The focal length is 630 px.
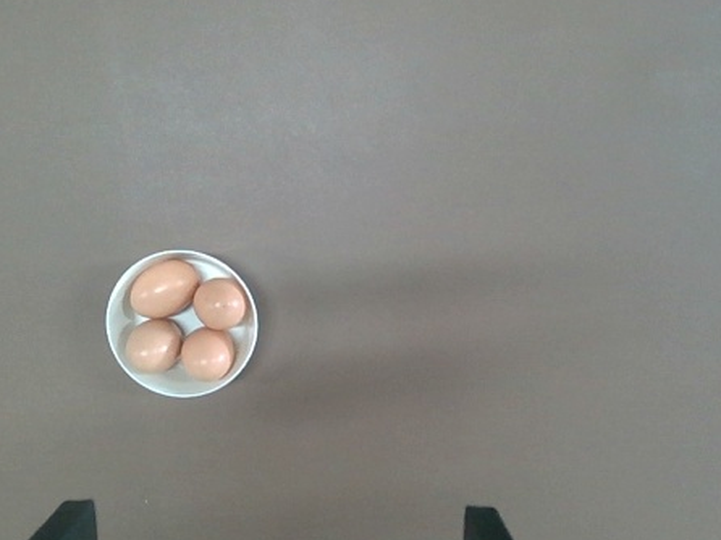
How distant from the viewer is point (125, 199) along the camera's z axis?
51.3cm

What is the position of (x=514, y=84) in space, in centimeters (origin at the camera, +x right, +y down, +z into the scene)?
(12.8, -15.4, 53.4)

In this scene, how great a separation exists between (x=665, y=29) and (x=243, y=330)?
43.2 cm

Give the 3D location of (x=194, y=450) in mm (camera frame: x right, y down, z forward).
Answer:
(-148, 161, 546)

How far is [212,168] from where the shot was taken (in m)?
0.52

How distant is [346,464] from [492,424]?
137 mm

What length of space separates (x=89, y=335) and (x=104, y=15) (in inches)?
10.37

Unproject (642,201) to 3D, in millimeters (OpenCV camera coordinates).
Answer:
(245, -59, 557)

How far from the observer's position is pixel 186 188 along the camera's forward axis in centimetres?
51.7

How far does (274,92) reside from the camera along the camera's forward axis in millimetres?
515

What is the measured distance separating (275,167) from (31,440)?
32.2 cm

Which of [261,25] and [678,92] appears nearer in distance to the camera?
[261,25]

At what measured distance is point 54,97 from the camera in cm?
49.8

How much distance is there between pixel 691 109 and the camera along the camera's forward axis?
551 millimetres

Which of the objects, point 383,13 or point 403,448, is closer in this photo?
point 383,13

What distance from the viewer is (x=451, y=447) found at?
56.9 cm

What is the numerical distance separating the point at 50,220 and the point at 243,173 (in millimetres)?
166

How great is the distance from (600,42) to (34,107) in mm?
470

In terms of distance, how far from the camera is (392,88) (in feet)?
1.72

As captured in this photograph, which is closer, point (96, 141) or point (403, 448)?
point (96, 141)

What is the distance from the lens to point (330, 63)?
1.695 ft
